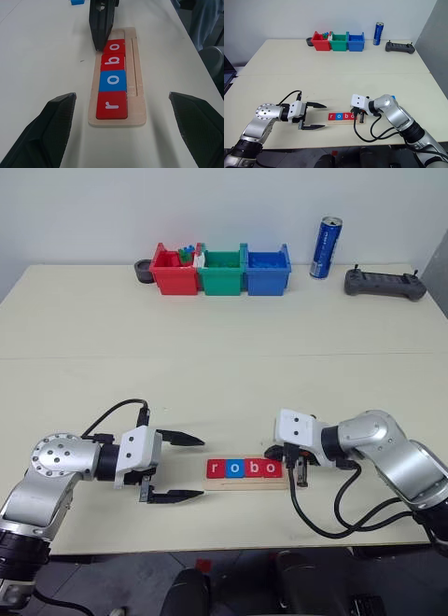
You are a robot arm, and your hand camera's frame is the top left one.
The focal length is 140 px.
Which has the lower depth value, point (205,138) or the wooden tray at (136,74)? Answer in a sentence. Measured from the camera, the closer of point (205,138) and the wooden tray at (136,74) is point (205,138).
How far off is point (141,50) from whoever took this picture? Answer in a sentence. Point (141,50) sits 18.7 centimetres from the camera.
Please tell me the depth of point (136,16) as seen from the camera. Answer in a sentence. Point (136,16) is at a depth of 24.3 centimetres.
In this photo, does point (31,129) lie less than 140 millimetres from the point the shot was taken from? yes
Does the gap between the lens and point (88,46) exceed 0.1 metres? yes
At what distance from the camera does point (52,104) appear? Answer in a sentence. Relative to the camera, point (52,104) sits at a depth of 7.6 centimetres.
